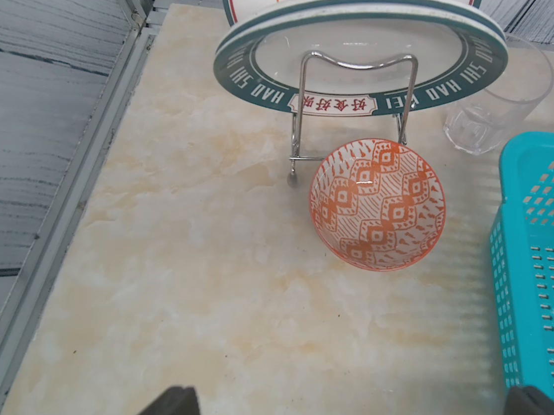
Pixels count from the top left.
Along the viewing direction, how far away is point x=338, y=400 (centimetres)?
~26.5 cm
Check whether the distance from the camera to point x=34, y=79 exceeds 60 cm.
No
Give me the range from the camera to point x=379, y=284. (in centimetres)
~29.5 cm
What depth does the camera see point x=409, y=304 at (centimetres)?
~28.4 cm
Which is farther away in this picture, point x=259, y=159 or point x=423, y=260?
Point x=259, y=159
